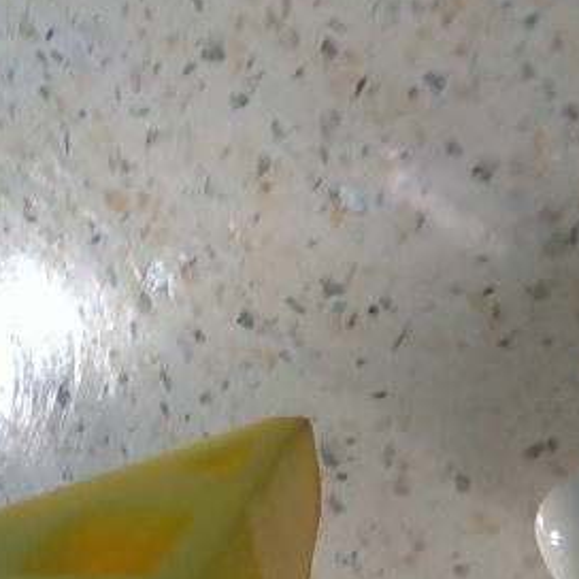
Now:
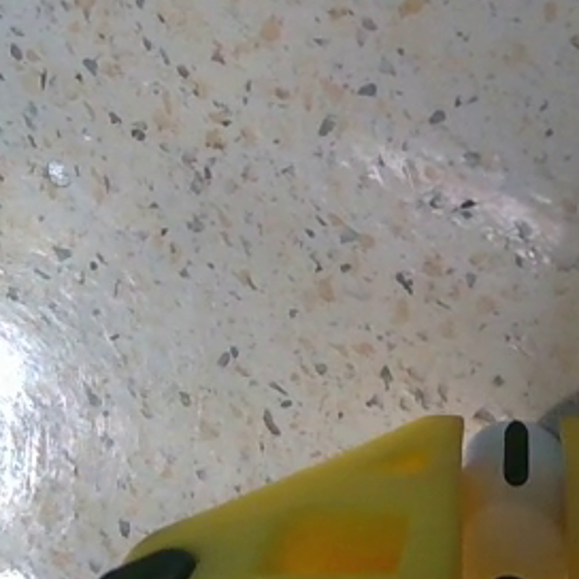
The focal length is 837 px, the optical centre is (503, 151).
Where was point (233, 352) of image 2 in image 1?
[549, 445]
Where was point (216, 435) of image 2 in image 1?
[495, 533]
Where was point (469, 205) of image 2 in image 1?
out of view
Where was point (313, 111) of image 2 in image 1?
out of view
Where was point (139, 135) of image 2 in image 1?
[484, 174]
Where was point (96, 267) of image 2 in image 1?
[376, 312]
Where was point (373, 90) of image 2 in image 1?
out of view
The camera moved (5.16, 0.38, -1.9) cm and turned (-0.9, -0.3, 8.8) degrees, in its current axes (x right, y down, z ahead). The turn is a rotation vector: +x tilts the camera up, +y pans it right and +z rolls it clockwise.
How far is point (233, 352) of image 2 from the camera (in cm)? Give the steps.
Match in image 1: (549, 445)
Lens distortion: small
With the camera's turn undone = (549, 445) rotated by (0.9, 0.3, -8.8) degrees = (596, 420)
Parallax in x = 596 - 233 = 363 px
Pixels from centre = 596 - 503 = 93 px
Depth = (focal length * move right - pixels from centre * move ahead) / parallax = (837 * 5.16 - 93 * (-1.9)) / 363 = (4318.92 - (-176.7)) / 363 = 4495.62 / 363 = 12.4 cm
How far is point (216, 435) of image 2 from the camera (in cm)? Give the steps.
Match in image 1: (495, 533)
Lens distortion: small
With the camera's turn undone = (495, 533) rotated by (0.9, 0.3, -8.8) degrees = (557, 514)
Parallax in x = 557 - 216 = 341 px
Pixels from centre = 557 - 503 = 54 px
Depth = (focal length * move right - pixels from centre * move ahead) / parallax = (837 * 5.16 - 54 * (-1.9)) / 341 = (4318.92 - (-102.6)) / 341 = 4421.52 / 341 = 13.0 cm
